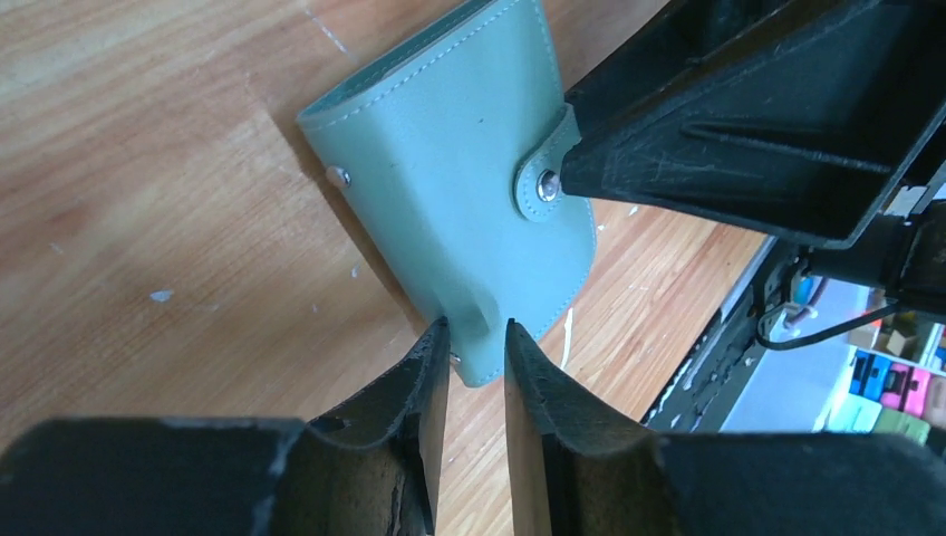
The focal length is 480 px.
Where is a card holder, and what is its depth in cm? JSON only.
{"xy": [442, 134], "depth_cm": 12.2}
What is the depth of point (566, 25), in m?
0.170
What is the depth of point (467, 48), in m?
0.122
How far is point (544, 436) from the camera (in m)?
0.066
